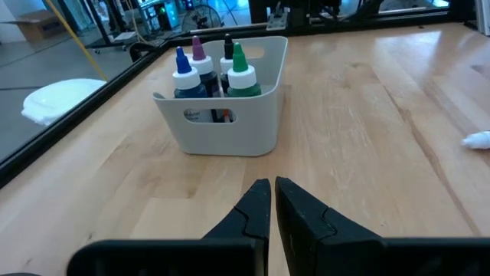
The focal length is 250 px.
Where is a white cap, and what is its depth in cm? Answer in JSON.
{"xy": [187, 80], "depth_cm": 25.1}
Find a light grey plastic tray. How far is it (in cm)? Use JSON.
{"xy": [243, 137], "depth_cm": 26.7}
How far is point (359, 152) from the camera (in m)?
0.27
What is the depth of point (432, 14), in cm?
57.9
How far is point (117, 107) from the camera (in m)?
0.45
